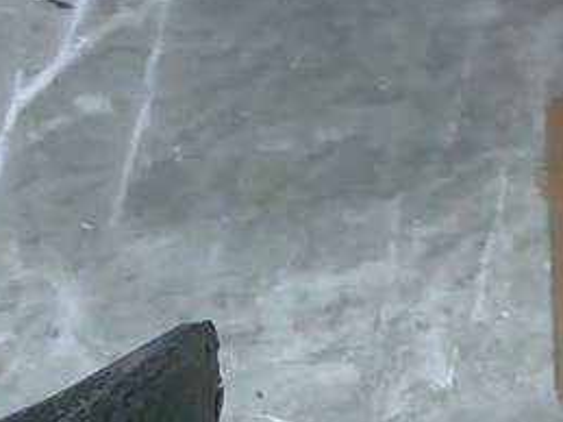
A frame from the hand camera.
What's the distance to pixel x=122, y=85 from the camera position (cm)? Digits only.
25.1
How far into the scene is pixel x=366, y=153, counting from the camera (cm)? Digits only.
26.4
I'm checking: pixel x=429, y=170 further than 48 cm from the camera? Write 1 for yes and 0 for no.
0
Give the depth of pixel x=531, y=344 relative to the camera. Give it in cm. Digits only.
27.8
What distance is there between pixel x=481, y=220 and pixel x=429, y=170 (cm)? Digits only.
2.2
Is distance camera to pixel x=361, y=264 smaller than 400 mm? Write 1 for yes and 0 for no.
1
